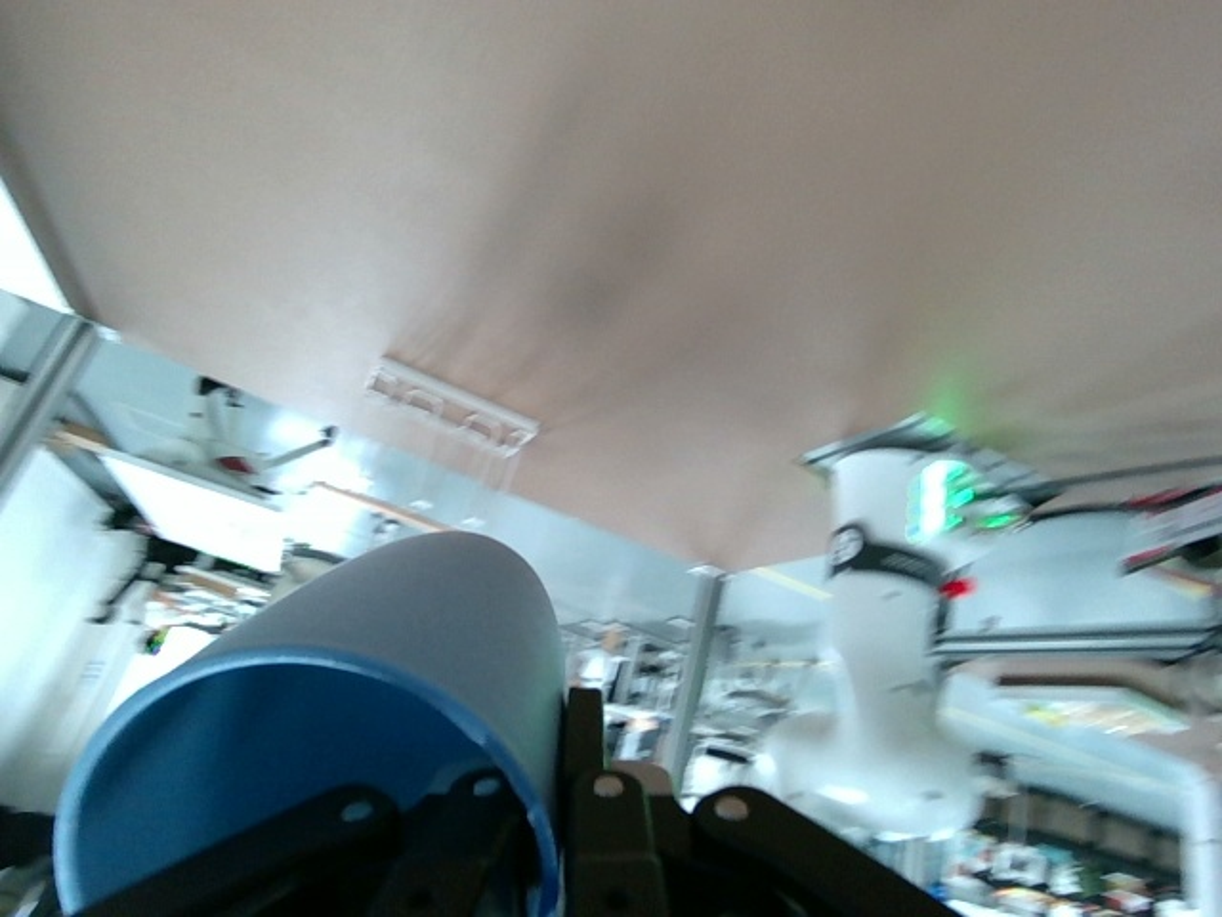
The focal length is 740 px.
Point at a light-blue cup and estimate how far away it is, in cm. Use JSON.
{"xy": [405, 673], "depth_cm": 10.8}
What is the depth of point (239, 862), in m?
0.098
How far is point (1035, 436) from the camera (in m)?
0.735
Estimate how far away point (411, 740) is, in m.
0.185
